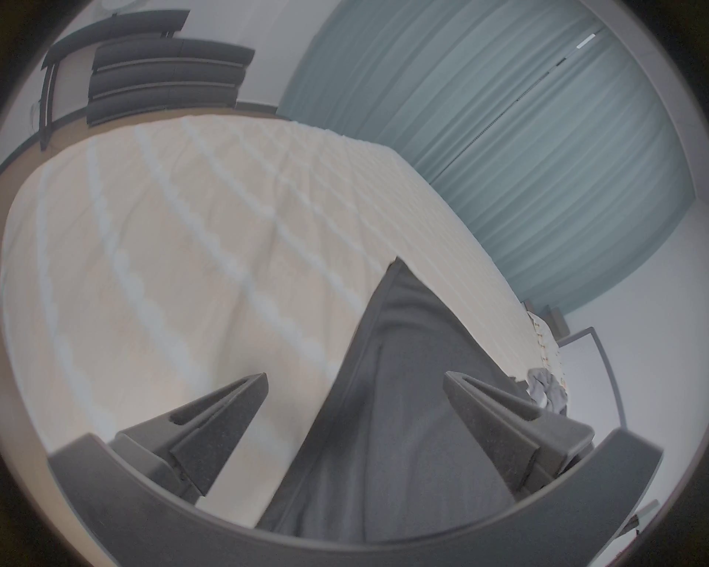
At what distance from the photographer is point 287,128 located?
36.3cm

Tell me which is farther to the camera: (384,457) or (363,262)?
(363,262)

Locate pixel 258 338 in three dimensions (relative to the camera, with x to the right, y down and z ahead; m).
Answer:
(-0.073, 0.043, 0.135)

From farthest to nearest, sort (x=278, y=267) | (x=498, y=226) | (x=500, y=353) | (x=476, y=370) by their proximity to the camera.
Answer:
1. (x=498, y=226)
2. (x=500, y=353)
3. (x=476, y=370)
4. (x=278, y=267)

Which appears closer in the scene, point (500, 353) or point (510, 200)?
point (500, 353)

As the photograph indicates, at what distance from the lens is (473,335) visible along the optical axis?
349mm

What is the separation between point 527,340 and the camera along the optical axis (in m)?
0.720

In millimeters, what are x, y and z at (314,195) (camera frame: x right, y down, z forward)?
(-59, -133, 274)

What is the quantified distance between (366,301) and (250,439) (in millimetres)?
174

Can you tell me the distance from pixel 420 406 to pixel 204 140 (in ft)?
1.486

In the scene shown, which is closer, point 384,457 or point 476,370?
point 384,457

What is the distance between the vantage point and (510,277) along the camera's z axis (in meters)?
1.297

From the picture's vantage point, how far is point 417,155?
1189 millimetres

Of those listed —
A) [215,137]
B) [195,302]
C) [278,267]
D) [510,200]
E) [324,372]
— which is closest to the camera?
[195,302]

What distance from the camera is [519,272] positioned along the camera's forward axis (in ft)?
4.082

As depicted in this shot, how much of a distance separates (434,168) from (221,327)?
4.978 feet

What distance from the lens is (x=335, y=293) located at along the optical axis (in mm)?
201

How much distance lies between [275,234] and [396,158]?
0.984 metres

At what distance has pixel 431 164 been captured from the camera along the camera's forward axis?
1173 millimetres

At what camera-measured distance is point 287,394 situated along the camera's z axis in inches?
5.02

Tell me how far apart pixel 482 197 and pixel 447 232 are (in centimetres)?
85.1

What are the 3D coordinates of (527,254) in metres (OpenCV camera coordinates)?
(1.330, -0.220, 1.144)

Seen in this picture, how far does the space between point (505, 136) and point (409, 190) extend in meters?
1.024
